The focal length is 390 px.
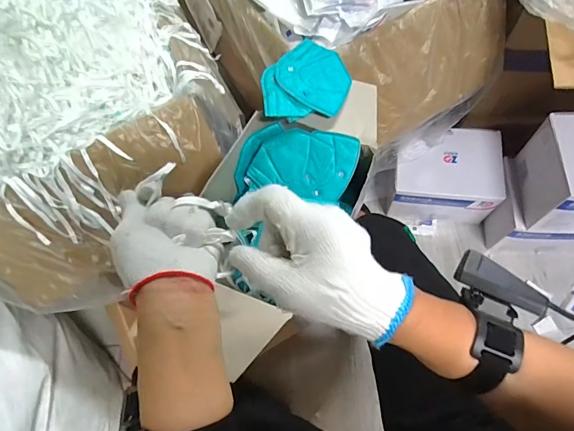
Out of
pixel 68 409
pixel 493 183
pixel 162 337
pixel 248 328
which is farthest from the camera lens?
pixel 493 183

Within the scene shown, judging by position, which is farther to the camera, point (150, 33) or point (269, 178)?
point (150, 33)

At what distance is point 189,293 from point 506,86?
937 mm

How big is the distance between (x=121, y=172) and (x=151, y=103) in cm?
12.0

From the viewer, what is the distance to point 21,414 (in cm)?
68.0

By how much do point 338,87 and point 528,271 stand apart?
31.87 inches

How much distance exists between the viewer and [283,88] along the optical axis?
583mm

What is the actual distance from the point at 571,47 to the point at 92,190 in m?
0.78

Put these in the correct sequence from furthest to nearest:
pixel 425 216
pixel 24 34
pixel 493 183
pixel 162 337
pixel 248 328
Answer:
pixel 425 216, pixel 493 183, pixel 24 34, pixel 248 328, pixel 162 337

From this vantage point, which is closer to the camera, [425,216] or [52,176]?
[52,176]

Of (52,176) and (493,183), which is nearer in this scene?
(52,176)

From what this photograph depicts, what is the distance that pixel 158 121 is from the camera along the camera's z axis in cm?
60.9

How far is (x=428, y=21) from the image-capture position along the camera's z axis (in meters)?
0.66

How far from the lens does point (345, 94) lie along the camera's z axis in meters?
0.58

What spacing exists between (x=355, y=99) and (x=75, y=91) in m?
0.41

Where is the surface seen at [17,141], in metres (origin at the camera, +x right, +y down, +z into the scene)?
(-0.381, -0.105, 0.584)

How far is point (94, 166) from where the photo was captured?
0.61m

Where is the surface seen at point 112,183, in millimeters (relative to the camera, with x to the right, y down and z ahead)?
(-270, -51, 630)

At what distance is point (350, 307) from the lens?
28.3 centimetres

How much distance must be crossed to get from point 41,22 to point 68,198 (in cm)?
24.4

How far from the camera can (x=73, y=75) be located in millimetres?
596

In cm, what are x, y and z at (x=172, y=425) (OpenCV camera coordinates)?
(-7.5, 13.9, 26.3)

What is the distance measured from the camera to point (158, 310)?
0.947ft
